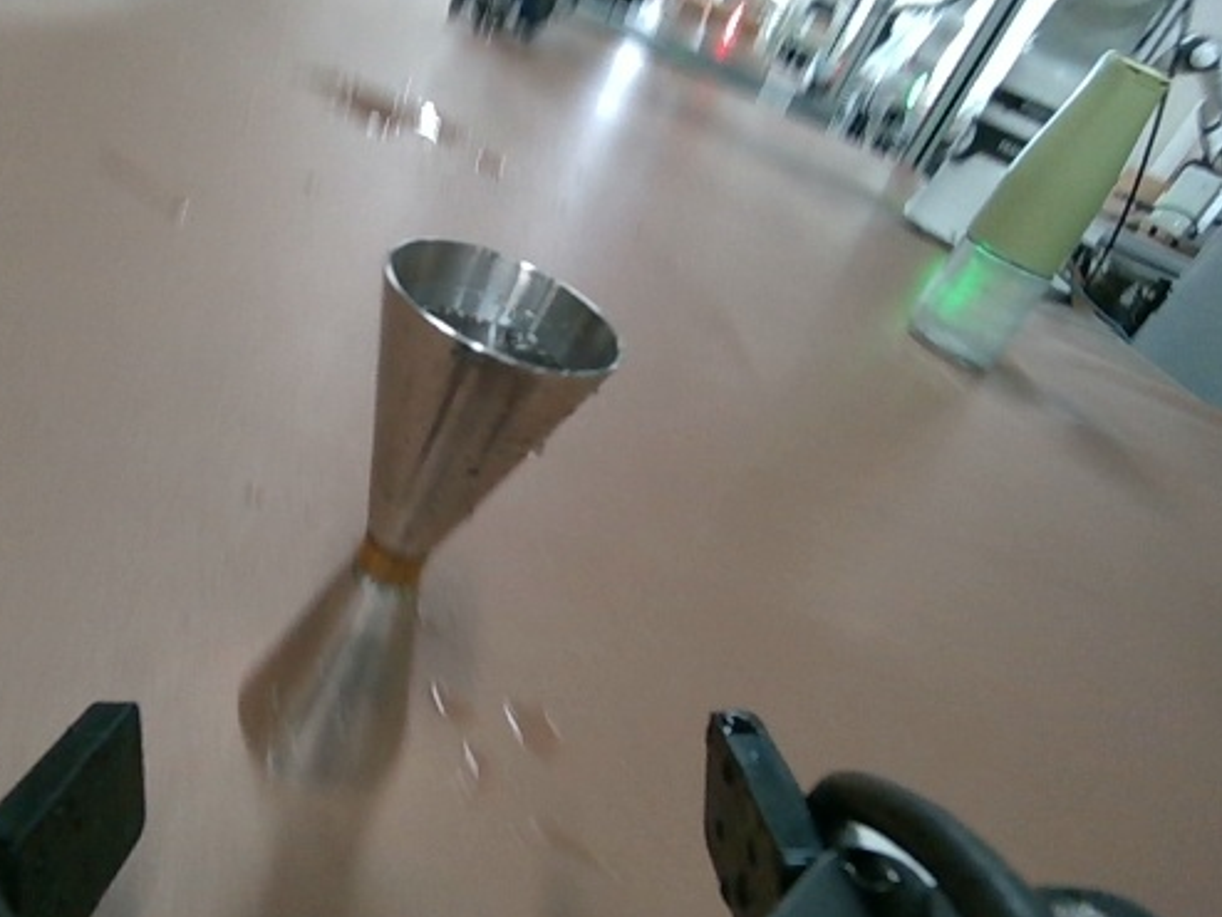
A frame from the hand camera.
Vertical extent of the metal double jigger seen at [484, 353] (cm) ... 11.3
